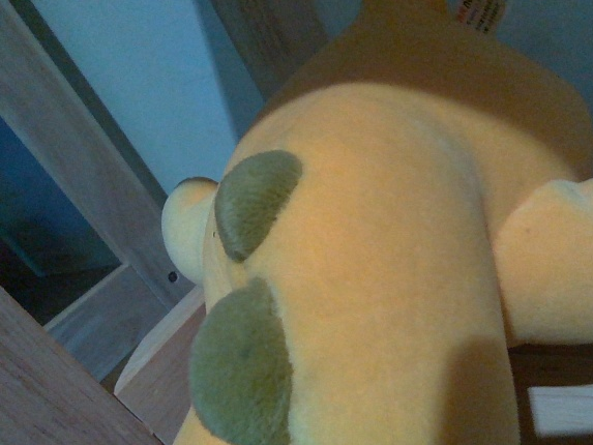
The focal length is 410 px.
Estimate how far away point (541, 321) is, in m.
0.097
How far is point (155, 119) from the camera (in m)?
0.424
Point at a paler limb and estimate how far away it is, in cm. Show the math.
Location: (580, 267)
Edges: (575, 183), (590, 343)
Size in the image = sqrt((590 - 575)**2 + (343 - 183)**2) = 161 px
True size ~ 3.9 cm
Depth = focal length * true size / size in the image = 410 * 3.9 / 161 = 9.9 cm
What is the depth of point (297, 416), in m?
0.062
